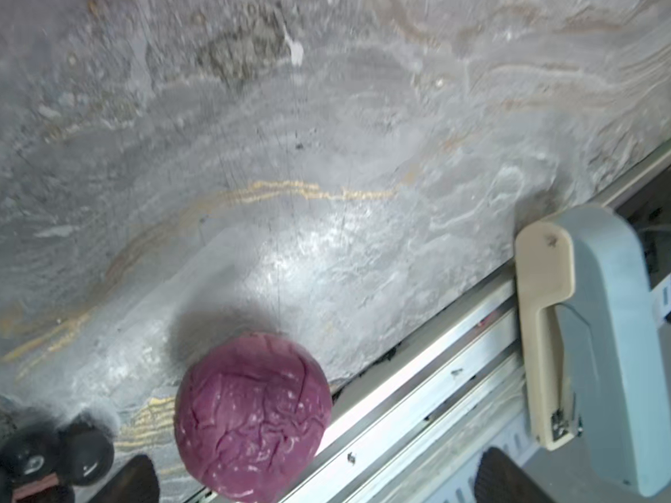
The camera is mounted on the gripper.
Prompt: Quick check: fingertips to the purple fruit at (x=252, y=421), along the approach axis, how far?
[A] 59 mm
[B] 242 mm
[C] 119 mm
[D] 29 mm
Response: D

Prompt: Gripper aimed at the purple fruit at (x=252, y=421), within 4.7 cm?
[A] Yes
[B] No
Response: A

